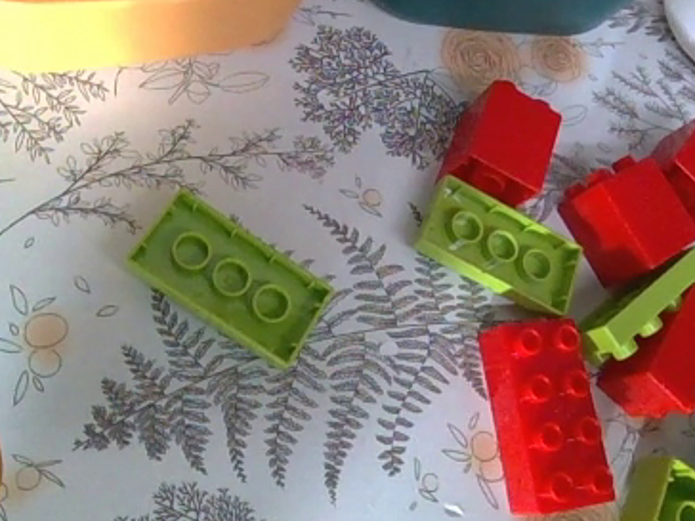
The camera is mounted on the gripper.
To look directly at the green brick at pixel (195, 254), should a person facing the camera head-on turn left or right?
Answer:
right
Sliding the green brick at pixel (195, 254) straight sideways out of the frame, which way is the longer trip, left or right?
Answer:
right
